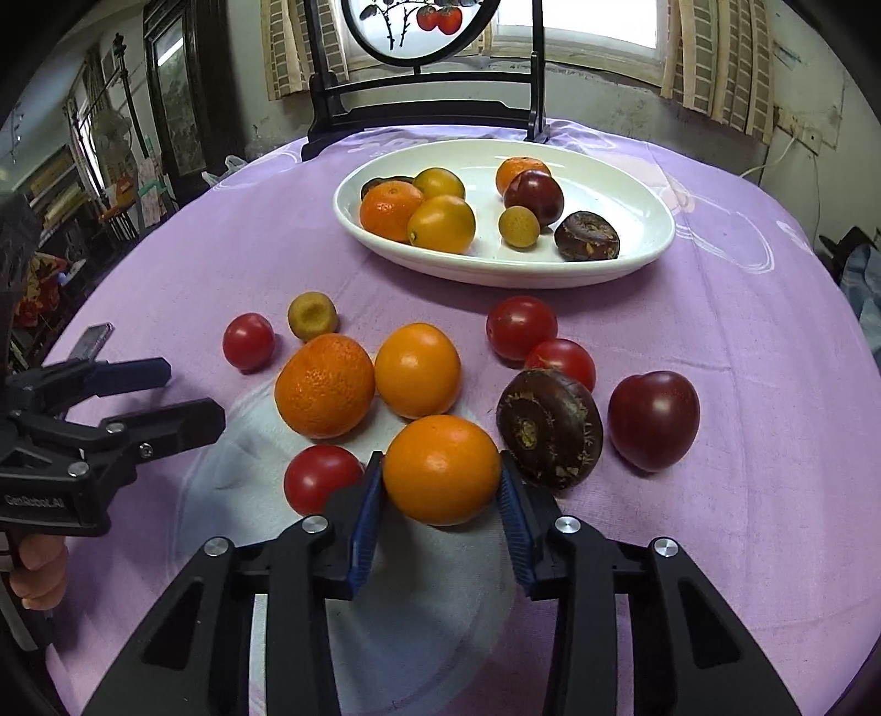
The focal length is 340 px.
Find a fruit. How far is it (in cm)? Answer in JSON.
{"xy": [441, 468], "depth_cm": 9.6}
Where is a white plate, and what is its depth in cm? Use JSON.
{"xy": [598, 187], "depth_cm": 25.5}
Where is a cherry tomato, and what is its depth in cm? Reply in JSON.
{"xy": [319, 471], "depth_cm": 10.7}
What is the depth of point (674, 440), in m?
0.10
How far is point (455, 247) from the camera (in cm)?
18.0
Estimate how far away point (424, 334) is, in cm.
13.1
